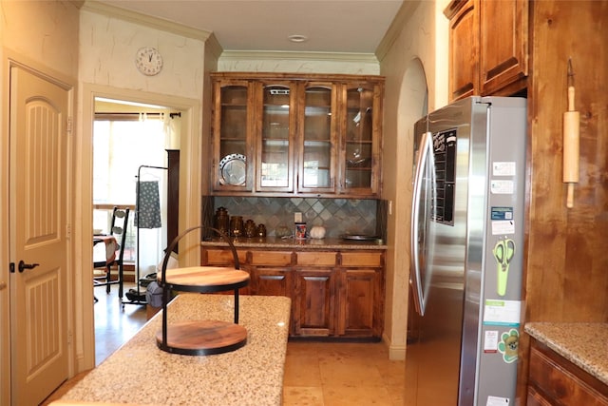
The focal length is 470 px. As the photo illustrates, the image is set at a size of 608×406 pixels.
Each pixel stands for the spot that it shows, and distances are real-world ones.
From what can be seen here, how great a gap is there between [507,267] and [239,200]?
3.34 meters

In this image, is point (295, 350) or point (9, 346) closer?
point (9, 346)

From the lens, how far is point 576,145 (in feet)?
5.31

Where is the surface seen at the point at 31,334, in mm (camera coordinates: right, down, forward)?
(-1654, 797, 2838)

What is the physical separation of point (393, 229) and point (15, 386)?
2820 millimetres

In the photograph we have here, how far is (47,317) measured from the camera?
9.94ft

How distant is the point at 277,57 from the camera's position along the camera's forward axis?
181 inches

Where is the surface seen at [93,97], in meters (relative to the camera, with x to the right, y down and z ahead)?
(-1.55, -0.78, 3.45)

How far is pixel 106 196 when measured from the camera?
6512 mm

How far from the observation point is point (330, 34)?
4.02 m

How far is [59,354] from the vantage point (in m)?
3.21

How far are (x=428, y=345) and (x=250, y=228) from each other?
2.68 metres

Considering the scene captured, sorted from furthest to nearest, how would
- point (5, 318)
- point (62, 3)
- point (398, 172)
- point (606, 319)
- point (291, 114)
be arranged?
point (291, 114) → point (398, 172) → point (62, 3) → point (5, 318) → point (606, 319)

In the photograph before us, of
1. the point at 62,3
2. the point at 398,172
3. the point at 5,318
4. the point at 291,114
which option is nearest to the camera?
the point at 5,318

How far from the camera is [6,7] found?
251cm

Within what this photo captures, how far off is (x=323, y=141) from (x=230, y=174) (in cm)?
94

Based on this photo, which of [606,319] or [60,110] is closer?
[606,319]

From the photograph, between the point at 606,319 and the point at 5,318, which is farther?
the point at 5,318

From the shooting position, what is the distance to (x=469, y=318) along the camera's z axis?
1765mm

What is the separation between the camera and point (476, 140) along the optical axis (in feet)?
5.75

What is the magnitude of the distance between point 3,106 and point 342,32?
102 inches

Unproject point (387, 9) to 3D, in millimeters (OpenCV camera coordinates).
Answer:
(617, -1432, 3467)

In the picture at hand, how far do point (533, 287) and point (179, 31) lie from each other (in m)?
3.32
